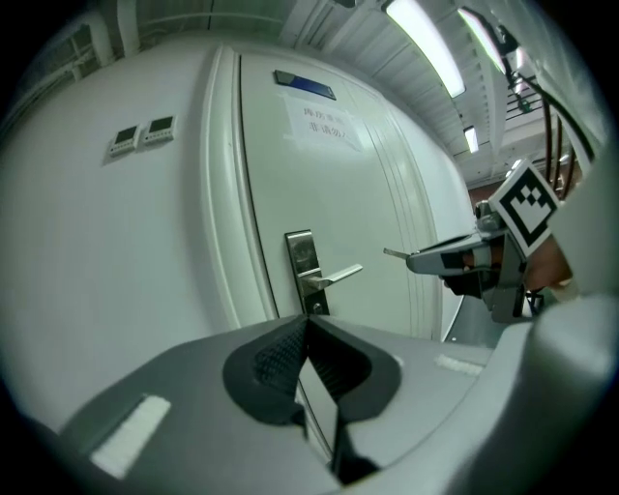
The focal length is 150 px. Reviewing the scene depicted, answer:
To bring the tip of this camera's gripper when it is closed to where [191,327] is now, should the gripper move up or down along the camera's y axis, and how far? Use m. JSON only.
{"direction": "down", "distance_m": 0.113}

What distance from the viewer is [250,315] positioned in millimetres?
274

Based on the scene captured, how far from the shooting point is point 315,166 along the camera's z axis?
392 millimetres

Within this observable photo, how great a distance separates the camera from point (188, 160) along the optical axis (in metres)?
0.250

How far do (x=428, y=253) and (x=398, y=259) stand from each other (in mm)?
442

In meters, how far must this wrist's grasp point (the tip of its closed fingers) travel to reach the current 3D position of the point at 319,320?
0.015

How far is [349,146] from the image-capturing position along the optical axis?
1.537 feet

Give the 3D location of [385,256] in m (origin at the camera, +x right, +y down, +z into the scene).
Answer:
(0.279, 0.038, 0.484)

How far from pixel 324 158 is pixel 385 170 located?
328 millimetres

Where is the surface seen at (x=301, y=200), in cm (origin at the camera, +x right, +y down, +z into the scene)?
(-1.5, -11.6, 36.1)

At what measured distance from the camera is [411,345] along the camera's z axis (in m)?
0.056

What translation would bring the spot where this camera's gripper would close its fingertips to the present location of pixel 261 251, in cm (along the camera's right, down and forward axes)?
(-10.7, -4.1, 20.1)

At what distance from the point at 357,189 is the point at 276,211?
290mm

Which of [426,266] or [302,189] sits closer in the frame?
[426,266]

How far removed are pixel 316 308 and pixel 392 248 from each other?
0.371 m

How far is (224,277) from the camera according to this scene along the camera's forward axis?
0.847 feet

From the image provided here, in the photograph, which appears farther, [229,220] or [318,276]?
[318,276]

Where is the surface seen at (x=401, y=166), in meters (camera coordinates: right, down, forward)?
(0.498, -0.418, 0.634)

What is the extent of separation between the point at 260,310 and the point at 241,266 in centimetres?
10.3

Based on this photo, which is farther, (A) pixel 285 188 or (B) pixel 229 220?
(A) pixel 285 188

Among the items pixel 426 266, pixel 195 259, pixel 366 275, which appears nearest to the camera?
pixel 426 266

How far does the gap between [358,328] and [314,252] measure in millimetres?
275

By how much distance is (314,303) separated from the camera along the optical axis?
340mm

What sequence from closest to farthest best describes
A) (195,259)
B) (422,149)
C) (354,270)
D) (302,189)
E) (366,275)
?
(195,259)
(354,270)
(302,189)
(366,275)
(422,149)

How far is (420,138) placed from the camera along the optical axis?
956 millimetres

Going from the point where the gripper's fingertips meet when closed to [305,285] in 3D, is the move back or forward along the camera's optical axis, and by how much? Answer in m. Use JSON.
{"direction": "forward", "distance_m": 0.224}

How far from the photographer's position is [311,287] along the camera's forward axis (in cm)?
34.1
